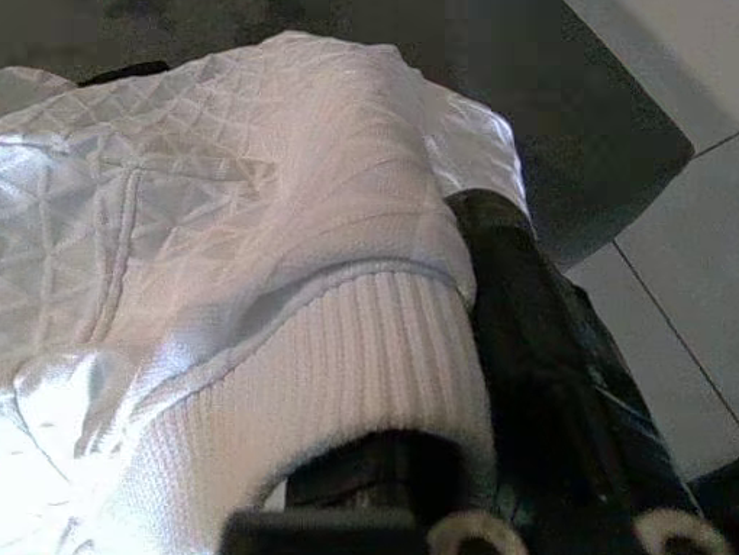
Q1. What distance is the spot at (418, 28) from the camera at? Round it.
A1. 40 centimetres

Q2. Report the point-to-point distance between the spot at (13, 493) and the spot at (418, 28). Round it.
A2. 37 centimetres

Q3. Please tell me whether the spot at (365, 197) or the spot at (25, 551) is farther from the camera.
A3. The spot at (25, 551)

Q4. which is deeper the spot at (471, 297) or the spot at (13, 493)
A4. The spot at (13, 493)

